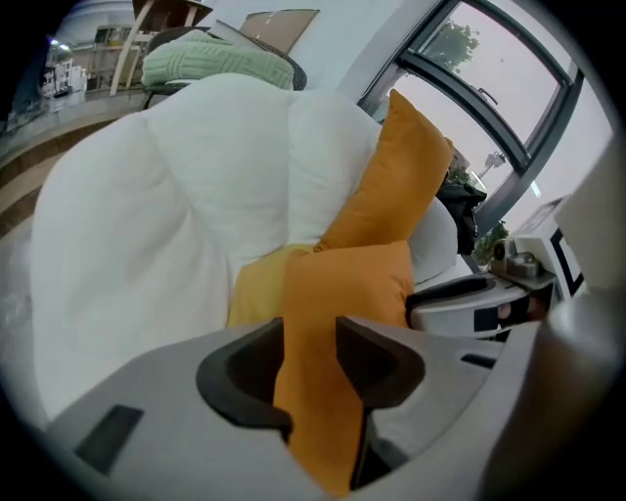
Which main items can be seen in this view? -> White padded seat, orange and yellow cushions, green folded fabric, window, gripper
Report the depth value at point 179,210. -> 13.6 cm
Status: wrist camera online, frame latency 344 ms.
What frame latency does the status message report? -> 344 ms
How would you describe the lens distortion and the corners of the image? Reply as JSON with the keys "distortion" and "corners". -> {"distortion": "fisheye", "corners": "dark"}
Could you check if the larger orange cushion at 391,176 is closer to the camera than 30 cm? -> Yes
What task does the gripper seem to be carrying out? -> It seems to be picking up or arranging cushions on a seat.
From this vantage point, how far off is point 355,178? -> 33.0 cm
